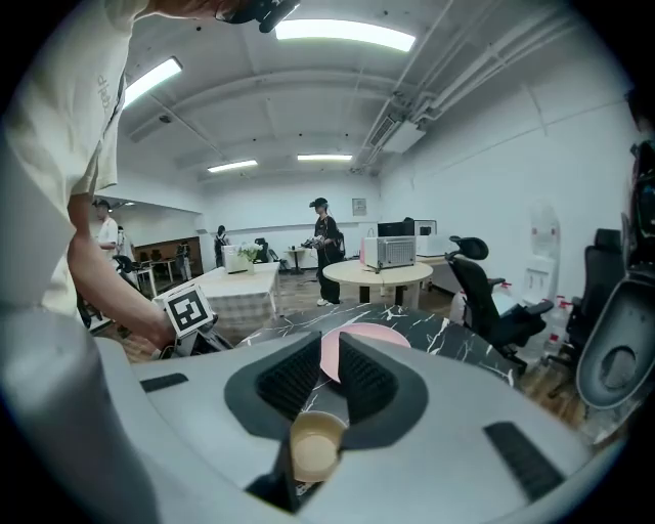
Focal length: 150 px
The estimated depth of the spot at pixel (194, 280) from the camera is 1.11 meters.
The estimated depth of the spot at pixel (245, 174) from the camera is 3.87 meters.
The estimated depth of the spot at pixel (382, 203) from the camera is 4.44 meters.
